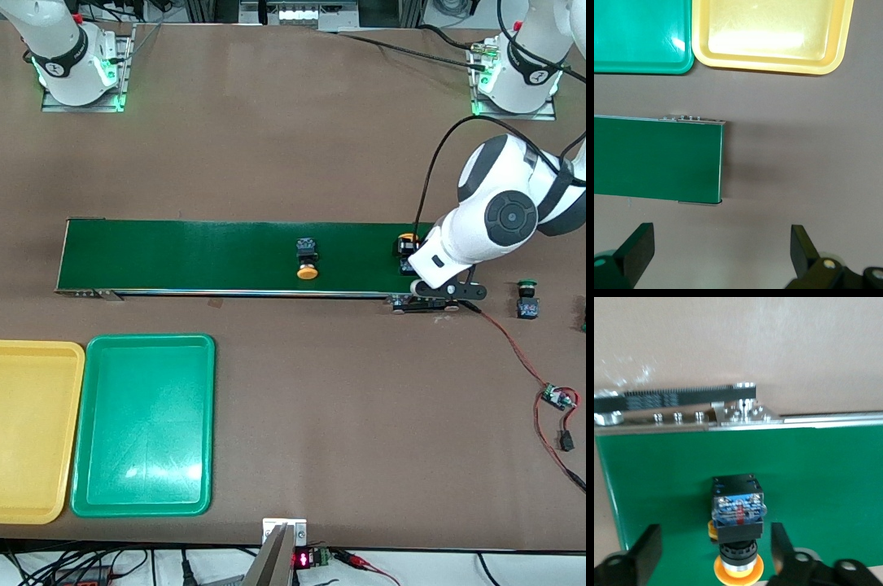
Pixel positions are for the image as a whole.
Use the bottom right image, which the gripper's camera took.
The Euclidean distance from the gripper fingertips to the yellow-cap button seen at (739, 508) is 3 centimeters.
